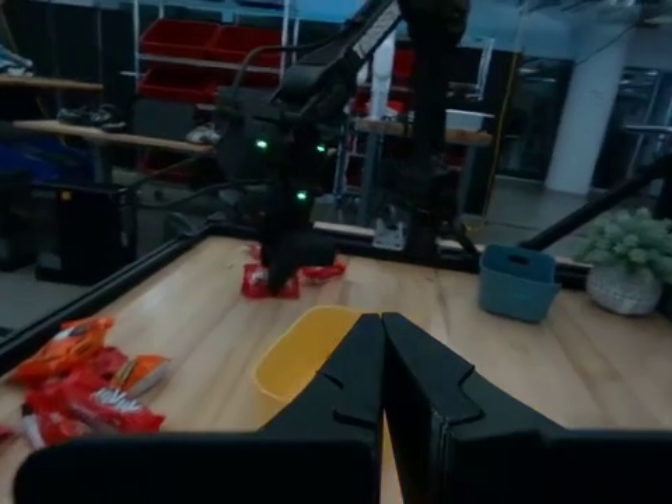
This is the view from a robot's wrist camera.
**Question:** Which object lies further away from the lens, the point at column 100, row 73 or the point at column 24, row 402? Tell me briefly.
**Answer:** The point at column 100, row 73 sits farther back.

**Question:** How much distance separates the camera from the point at column 105, row 164 (m)? Tell me briefly.
**Answer:** Roughly 3.01 metres from the viewpoint.

**Question:** Tell me which of the point at column 102, row 192 and the point at column 651, row 20 sits nearer to the lens. Tell me briefly.
**Answer:** The point at column 102, row 192, it seems.

